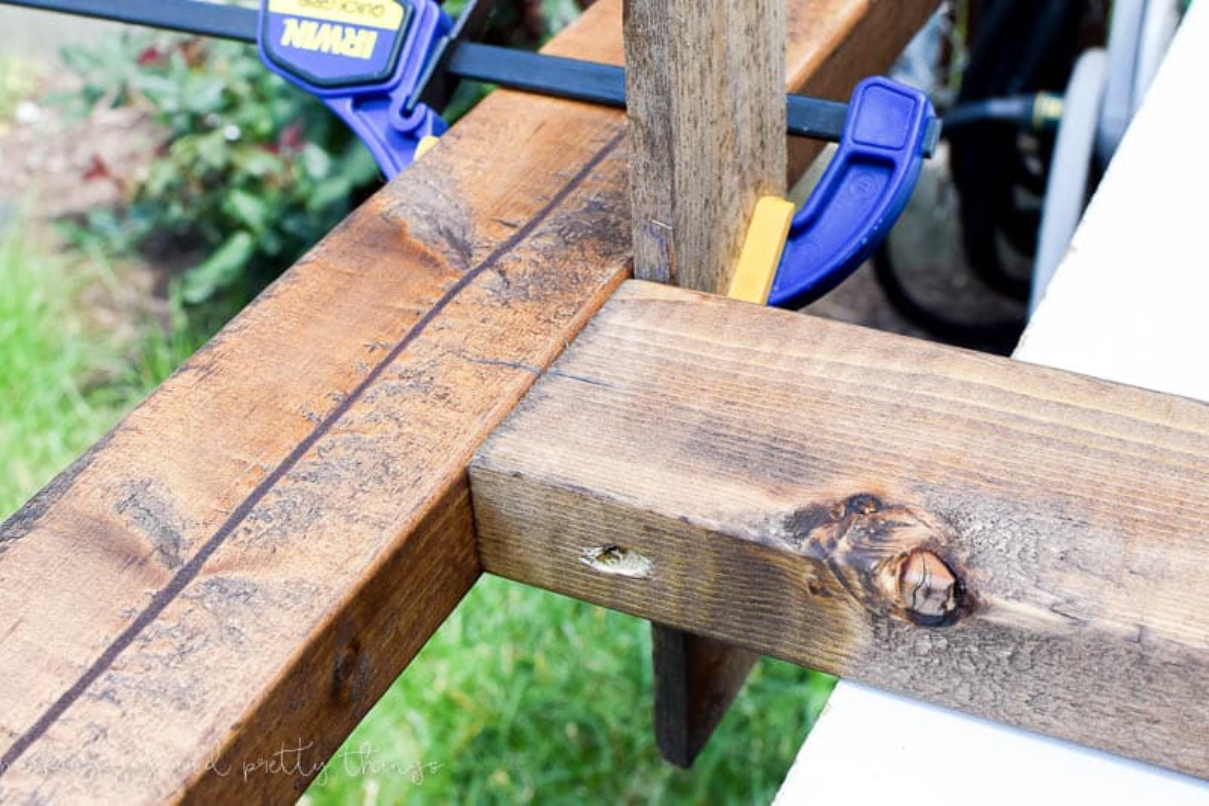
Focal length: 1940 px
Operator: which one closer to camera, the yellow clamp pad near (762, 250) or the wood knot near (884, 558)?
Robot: The wood knot, I think.
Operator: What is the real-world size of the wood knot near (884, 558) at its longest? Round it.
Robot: Roughly 6 cm at its longest.
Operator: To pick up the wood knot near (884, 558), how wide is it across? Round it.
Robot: My estimate is 4 cm.
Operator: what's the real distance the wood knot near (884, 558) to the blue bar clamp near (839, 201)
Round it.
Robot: Close to 21 cm.
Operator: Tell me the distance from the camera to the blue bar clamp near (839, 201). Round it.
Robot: 80 cm.
